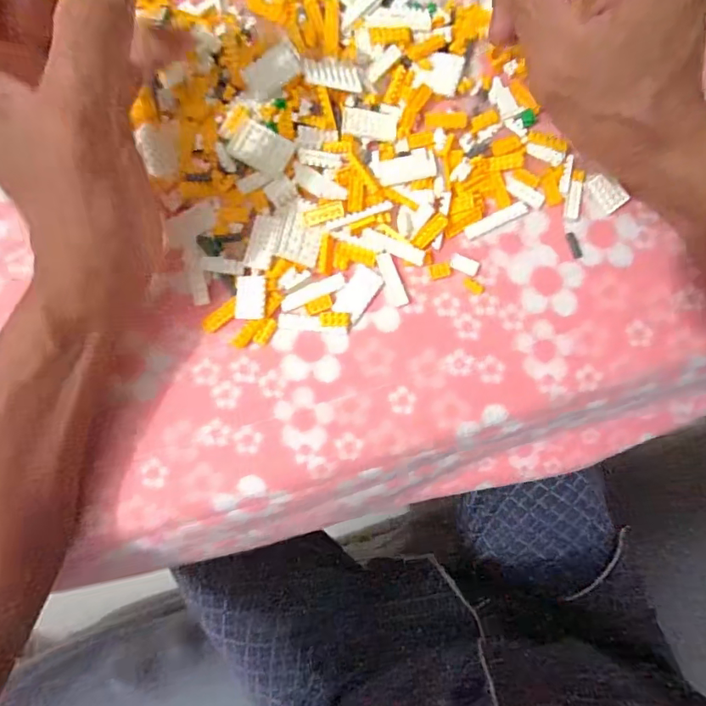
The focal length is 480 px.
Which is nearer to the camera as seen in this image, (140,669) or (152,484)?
(152,484)

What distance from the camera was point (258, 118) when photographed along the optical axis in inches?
11.61

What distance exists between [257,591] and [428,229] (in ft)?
1.164

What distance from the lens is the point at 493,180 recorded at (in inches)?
11.47

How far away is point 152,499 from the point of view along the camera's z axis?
10.87 inches

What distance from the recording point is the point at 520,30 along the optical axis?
21.5cm

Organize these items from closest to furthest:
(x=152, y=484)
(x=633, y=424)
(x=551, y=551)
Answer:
(x=152, y=484) < (x=633, y=424) < (x=551, y=551)

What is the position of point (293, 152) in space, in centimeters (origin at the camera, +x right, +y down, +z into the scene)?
(-3.4, -11.6, 29.1)

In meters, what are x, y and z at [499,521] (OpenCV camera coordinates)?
(0.143, 0.165, 0.457)

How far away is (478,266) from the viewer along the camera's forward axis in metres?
0.284

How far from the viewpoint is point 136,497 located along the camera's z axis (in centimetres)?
27.4

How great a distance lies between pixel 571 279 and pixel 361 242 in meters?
0.126

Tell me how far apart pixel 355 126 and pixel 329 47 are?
0.167ft

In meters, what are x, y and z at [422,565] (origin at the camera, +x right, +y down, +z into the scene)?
(0.067, 0.204, 0.449)

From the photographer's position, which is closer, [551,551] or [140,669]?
[551,551]

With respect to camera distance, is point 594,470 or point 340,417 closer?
point 340,417

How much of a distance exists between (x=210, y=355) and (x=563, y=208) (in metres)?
0.226

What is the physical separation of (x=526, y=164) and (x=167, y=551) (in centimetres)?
32.0

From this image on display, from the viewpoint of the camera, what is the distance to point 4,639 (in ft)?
0.731

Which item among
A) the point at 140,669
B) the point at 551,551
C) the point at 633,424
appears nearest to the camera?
the point at 633,424

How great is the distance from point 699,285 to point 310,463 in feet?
0.820

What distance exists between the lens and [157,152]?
29.7 cm

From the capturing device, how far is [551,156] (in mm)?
287
